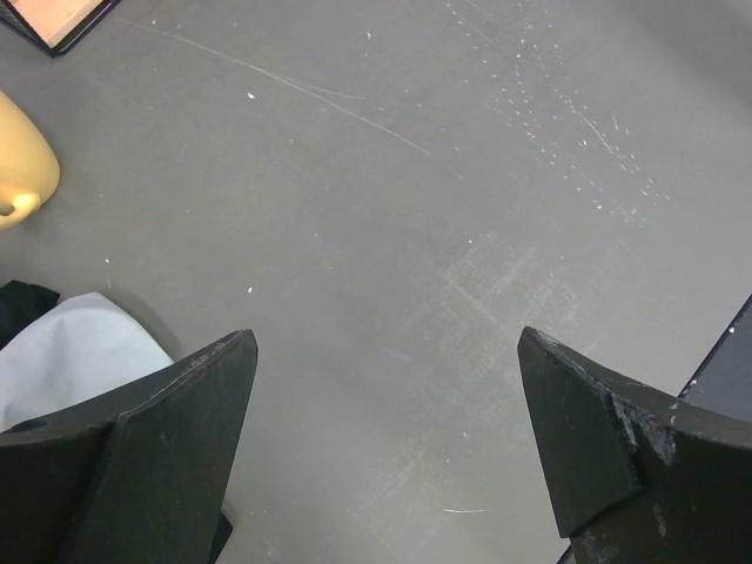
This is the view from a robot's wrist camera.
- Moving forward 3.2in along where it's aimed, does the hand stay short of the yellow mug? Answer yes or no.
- yes
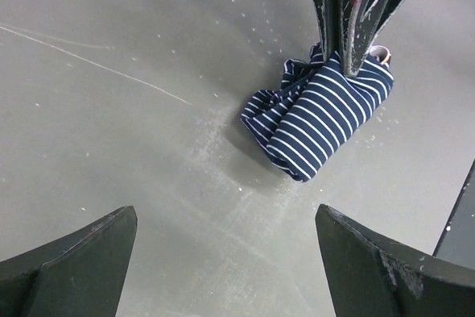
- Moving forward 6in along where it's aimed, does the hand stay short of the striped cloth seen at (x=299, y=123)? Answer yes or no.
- no
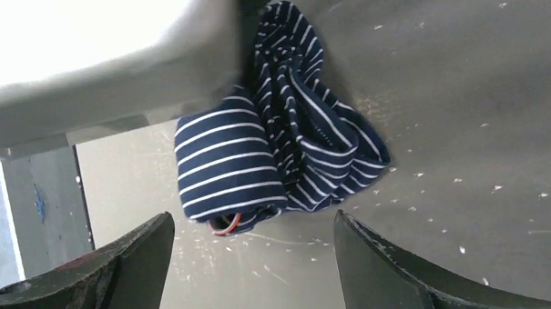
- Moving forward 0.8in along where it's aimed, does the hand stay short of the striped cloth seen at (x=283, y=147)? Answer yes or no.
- yes
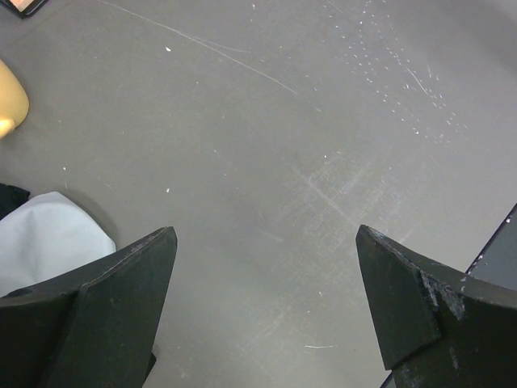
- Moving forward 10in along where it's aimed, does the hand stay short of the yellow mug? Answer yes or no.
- no
